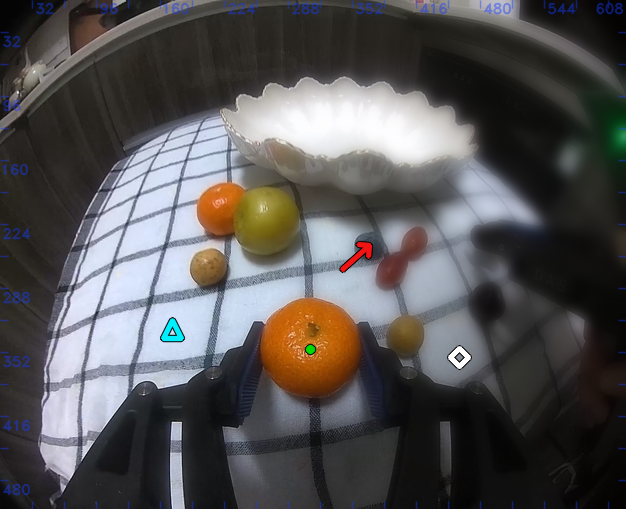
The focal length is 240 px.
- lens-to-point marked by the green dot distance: 0.09 meters
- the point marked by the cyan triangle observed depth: 0.14 meters
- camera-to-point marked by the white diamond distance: 0.12 meters
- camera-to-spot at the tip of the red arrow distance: 0.17 meters
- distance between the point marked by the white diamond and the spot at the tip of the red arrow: 0.10 meters
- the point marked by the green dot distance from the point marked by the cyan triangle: 0.11 meters
